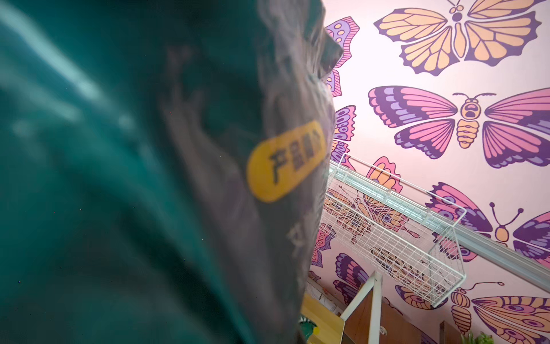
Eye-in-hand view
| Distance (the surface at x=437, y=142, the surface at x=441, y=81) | 12 centimetres |
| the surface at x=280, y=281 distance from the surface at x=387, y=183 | 51 centimetres |
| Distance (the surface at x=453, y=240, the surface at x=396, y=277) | 19 centimetres |
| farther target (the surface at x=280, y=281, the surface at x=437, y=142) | the surface at x=437, y=142 |
